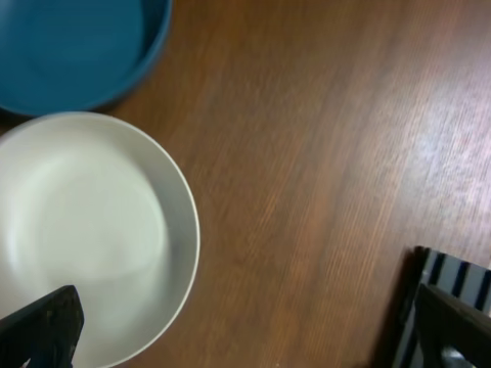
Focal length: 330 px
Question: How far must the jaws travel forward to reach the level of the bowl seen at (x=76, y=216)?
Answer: Roughly 19.3 cm

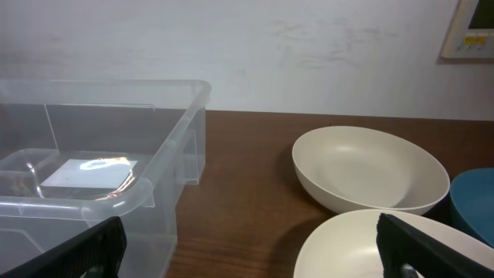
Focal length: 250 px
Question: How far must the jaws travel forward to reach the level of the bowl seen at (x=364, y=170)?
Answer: Roughly 27.9 cm

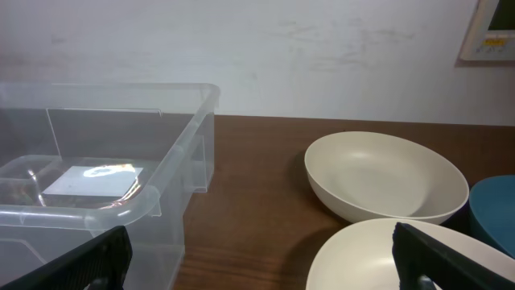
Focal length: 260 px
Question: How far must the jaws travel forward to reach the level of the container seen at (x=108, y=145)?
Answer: Roughly 32.9 cm

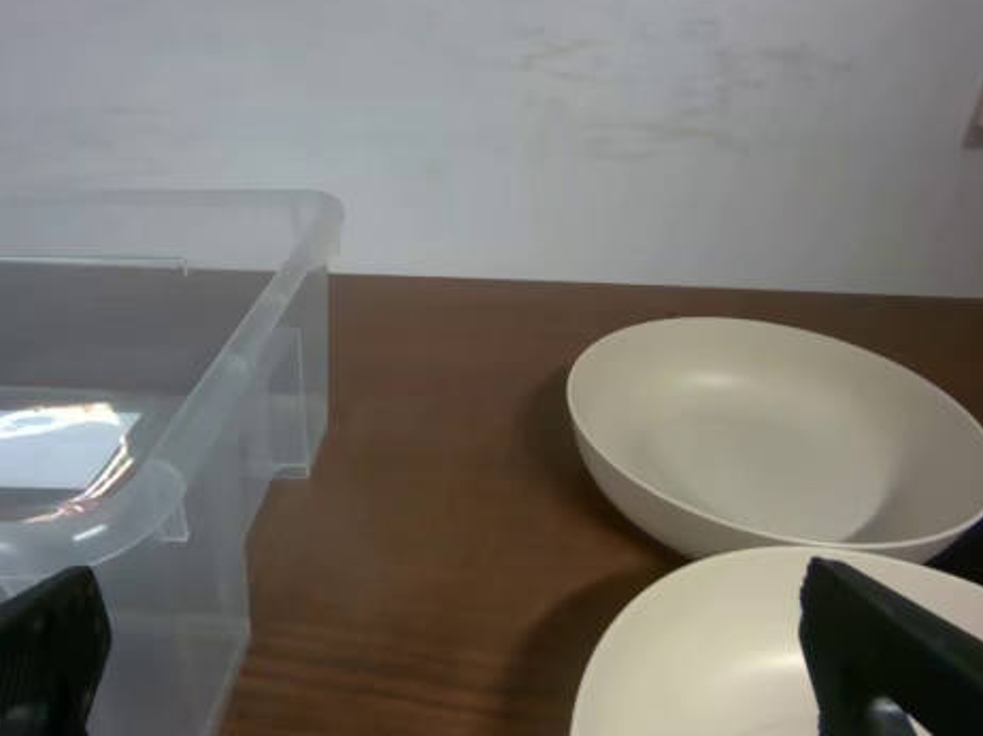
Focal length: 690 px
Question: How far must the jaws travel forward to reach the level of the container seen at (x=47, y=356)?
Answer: Roughly 32.8 cm

